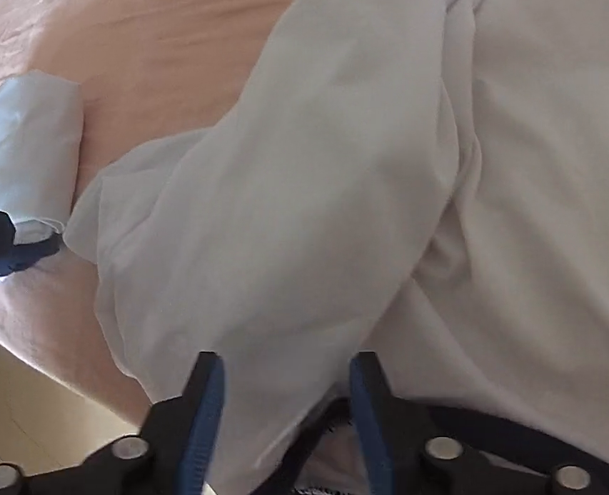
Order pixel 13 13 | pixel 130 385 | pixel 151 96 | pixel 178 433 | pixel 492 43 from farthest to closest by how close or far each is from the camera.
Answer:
pixel 13 13
pixel 151 96
pixel 130 385
pixel 492 43
pixel 178 433

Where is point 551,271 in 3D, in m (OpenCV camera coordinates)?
(0.072, 0.007, 0.114)

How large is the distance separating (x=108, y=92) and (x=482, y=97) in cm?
26.2

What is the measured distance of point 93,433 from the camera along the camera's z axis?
2.802ft

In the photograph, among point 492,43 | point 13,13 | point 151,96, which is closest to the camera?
point 492,43

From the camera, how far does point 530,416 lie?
0.110m

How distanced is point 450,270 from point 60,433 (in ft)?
3.661

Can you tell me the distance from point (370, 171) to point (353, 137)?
0.47 inches

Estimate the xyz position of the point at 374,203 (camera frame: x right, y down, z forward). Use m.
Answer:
(0.019, -0.012, 0.119)

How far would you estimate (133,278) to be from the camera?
0.154m

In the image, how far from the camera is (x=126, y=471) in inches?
2.70

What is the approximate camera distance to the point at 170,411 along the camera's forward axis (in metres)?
0.090

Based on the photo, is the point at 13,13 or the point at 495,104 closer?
the point at 495,104

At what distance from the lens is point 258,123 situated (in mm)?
140

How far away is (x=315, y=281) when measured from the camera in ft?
0.405

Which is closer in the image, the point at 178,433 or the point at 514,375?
the point at 178,433

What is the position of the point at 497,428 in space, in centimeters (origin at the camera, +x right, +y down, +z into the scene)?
(5.7, 5.3, 11.3)

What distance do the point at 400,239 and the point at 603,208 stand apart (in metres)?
0.064

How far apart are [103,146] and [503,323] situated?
26.3 cm

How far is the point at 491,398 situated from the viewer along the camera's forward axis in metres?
0.116

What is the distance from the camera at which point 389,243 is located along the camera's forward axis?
0.123 m

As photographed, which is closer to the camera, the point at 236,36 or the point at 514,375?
the point at 514,375

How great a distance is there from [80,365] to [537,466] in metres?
0.241
